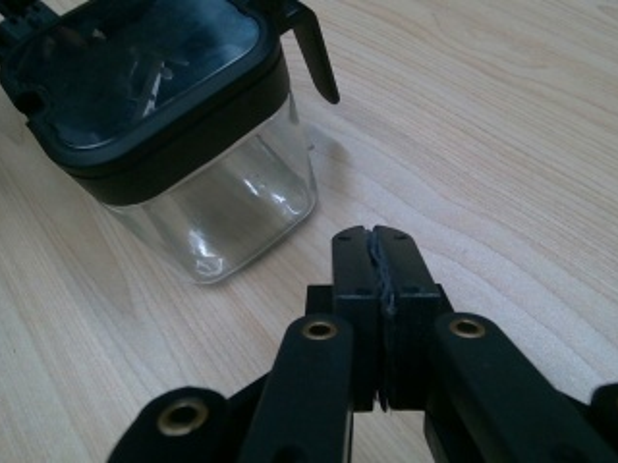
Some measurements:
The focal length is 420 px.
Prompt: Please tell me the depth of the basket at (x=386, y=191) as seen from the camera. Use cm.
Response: This photo doesn't show any basket.

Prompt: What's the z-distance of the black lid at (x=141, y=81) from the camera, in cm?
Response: 12.1 cm.

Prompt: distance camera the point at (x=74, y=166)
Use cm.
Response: 11.2 cm.

